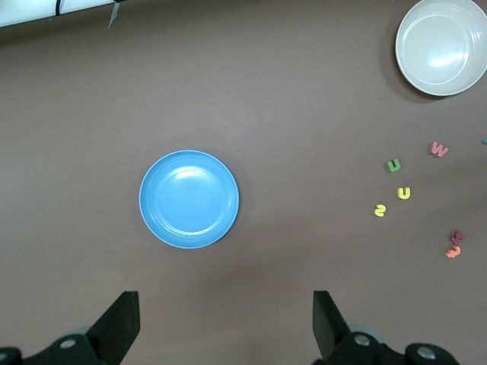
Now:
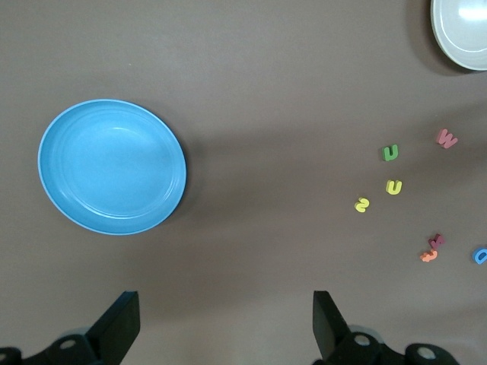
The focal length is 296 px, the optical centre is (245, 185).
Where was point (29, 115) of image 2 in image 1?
[132, 168]
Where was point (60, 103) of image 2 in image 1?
[151, 158]
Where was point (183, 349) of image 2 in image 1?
[246, 354]
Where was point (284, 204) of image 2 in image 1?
[315, 215]
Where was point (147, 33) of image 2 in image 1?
[205, 107]
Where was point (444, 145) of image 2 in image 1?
[437, 154]
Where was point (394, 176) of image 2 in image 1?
[402, 183]
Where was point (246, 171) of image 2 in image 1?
[282, 192]
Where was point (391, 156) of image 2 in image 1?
[395, 168]
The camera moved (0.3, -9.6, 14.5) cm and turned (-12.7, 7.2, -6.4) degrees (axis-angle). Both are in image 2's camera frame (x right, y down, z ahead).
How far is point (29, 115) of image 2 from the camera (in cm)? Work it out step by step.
Same point in image 1: (132, 168)
Lens distortion: small
Corrected for the turn = (132, 168) rotated by (12.7, -7.2, 6.4) degrees = (87, 81)
Shift in x = 87 - 29 = 58 px
Pixels from centre = 87 - 245 = -158 px
Depth = (focal length · move right - pixels from centre · move ahead) / shift = (296 · 0.3 - (-158) · 14.5) / 58 = (88.8 - (-2291)) / 58 = 2379.8 / 58 = 41.0 cm
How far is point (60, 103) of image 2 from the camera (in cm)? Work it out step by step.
Same point in image 1: (151, 158)
Lens distortion: small
Corrected for the turn = (151, 158) rotated by (12.7, -7.2, 6.4) degrees = (110, 72)
Shift in x = 110 - 60 = 50 px
Pixels from centre = 110 - 245 = -135 px
Depth = (focal length · move right - pixels from centre · move ahead) / shift = (296 · 0.3 - (-135) · 14.5) / 50 = (88.8 - (-1957.5)) / 50 = 2046.3 / 50 = 40.9 cm
